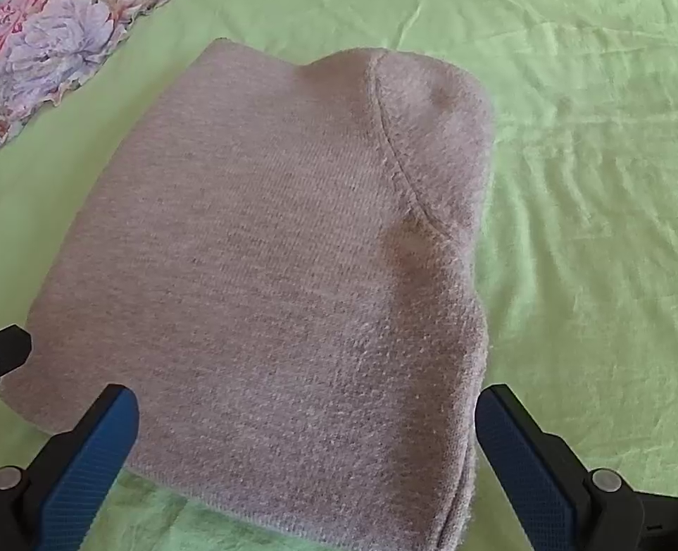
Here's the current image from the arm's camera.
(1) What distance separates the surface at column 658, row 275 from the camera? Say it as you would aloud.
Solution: nineteen centimetres
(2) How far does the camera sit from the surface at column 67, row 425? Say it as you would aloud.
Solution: sixteen centimetres
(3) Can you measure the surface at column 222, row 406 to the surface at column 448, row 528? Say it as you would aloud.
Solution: nine centimetres
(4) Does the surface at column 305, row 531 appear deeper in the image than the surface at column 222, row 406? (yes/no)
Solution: no
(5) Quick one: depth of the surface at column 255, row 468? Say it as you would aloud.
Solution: fifteen centimetres
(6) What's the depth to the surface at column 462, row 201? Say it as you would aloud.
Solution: nineteen centimetres
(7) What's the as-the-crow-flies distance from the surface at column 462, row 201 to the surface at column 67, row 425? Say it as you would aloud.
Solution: twenty-one centimetres
